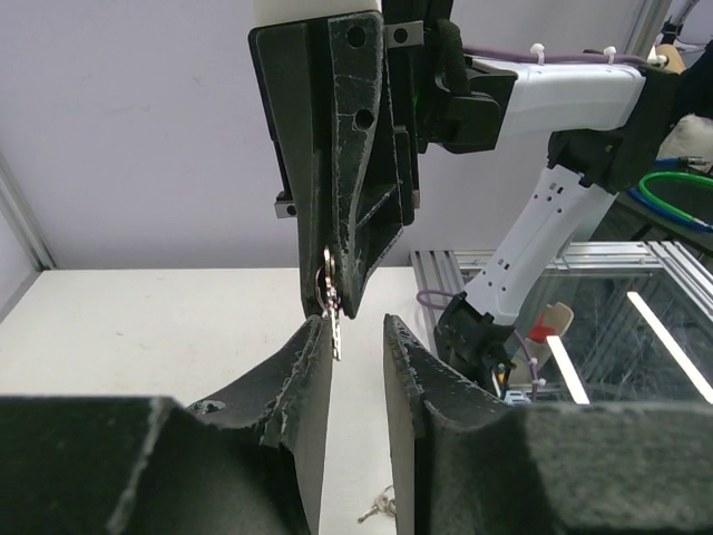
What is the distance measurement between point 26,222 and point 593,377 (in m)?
1.00

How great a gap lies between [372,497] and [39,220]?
2.501ft

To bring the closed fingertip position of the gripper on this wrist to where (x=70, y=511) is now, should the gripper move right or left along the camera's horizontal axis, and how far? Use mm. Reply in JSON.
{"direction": "left", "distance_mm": 19}

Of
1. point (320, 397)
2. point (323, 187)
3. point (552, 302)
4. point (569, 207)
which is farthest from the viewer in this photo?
point (552, 302)

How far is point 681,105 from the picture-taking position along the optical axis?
1.256 ft

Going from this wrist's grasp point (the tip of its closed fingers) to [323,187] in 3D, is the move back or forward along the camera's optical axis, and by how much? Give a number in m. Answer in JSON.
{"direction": "forward", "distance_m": 0.029}

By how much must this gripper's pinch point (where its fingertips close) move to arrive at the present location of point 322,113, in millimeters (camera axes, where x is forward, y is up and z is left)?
(35, 85, 15)

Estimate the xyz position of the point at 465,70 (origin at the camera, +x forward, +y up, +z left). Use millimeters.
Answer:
(278, 129, -69)

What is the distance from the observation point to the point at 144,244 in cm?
84.4

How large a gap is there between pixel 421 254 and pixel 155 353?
51.3 cm

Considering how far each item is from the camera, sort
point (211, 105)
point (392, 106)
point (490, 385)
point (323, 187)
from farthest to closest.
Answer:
point (211, 105)
point (490, 385)
point (392, 106)
point (323, 187)

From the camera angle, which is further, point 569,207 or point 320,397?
point 569,207

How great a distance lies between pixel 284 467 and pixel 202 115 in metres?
0.73

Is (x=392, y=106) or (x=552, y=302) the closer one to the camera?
(x=392, y=106)

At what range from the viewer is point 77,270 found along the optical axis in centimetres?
81.8

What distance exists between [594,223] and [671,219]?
0.894 feet

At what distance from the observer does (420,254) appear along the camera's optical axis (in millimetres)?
878

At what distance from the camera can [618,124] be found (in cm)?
39.4

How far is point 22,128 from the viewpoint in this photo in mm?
693

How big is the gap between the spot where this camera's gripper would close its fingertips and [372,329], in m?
0.57

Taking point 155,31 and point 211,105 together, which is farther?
point 211,105

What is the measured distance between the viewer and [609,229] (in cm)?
105.2

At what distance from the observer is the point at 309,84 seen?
181 mm

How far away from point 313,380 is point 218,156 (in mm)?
719

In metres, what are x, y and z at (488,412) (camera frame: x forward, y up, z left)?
(0.067, -0.022, -0.020)

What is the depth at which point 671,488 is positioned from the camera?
29 mm

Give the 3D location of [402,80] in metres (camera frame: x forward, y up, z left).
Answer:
(0.206, 0.090, -0.022)
